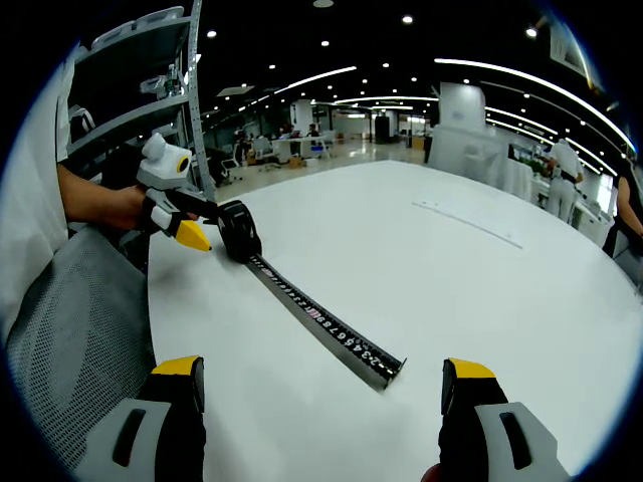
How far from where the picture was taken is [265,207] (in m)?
0.494

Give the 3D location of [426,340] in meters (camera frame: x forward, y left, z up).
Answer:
(0.180, -0.100, -0.084)

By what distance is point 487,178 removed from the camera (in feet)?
2.669

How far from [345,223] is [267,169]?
176.84 inches

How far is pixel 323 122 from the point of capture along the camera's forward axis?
5.108 meters

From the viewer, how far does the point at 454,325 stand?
0.619ft

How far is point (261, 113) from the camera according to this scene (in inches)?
189.96

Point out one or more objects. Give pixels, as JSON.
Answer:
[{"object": "mesh chair", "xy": [70, 332]}]

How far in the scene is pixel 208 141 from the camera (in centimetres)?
445.6

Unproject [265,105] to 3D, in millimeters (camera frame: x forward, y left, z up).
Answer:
(4767, 1656, 4206)

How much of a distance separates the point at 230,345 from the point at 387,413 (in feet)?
0.523

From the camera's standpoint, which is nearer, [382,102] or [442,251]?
[442,251]

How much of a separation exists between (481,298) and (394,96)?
6.477 metres

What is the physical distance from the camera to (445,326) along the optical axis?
189 mm

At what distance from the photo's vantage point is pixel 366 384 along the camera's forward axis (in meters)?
0.152

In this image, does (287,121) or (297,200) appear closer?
(297,200)

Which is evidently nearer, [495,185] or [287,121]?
[495,185]

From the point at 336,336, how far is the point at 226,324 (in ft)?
0.403
